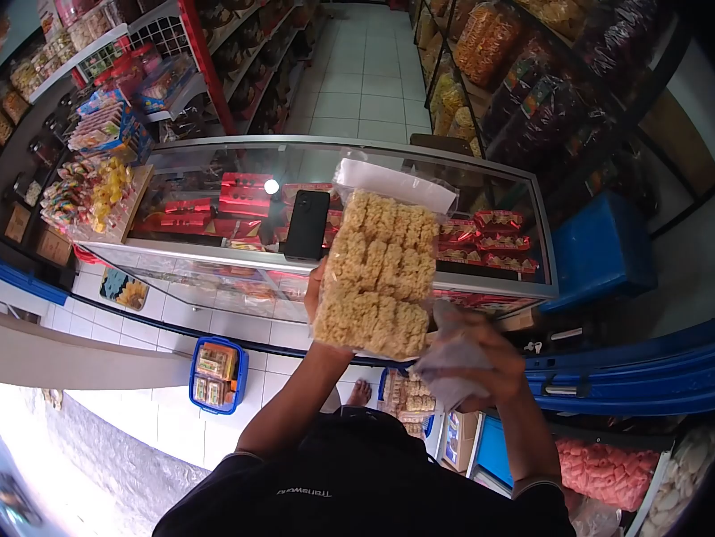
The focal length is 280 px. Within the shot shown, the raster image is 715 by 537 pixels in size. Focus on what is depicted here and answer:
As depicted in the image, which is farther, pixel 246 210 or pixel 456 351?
pixel 246 210

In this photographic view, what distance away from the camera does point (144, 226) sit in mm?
605

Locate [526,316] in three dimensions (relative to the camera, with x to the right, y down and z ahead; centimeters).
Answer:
(53.4, 15.1, 73.9)

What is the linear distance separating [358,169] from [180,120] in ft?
3.065

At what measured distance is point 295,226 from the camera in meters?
0.565

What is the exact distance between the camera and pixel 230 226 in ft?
1.952

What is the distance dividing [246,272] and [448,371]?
659mm

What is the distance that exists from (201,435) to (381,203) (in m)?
1.913

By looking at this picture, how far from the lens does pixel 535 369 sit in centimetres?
60.5

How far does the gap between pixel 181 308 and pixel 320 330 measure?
5.553 ft

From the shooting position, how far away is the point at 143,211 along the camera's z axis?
68.8 cm

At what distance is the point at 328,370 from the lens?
36.9 centimetres

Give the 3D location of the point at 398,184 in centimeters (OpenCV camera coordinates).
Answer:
(6.1, -12.2, 38.7)

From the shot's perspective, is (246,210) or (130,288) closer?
(246,210)

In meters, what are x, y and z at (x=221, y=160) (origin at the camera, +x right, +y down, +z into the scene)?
(-0.625, -0.503, 1.092)

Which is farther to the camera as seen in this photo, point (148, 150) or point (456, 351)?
point (148, 150)

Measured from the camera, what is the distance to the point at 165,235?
1.929 ft

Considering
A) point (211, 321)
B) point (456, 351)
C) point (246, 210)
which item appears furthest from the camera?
point (211, 321)

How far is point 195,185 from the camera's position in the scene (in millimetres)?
1152

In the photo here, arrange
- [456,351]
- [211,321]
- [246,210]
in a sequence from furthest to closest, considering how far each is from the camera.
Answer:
[211,321]
[246,210]
[456,351]

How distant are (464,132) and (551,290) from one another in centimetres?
132.3

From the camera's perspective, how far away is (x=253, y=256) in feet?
1.848

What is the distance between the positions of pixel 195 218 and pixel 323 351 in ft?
1.525
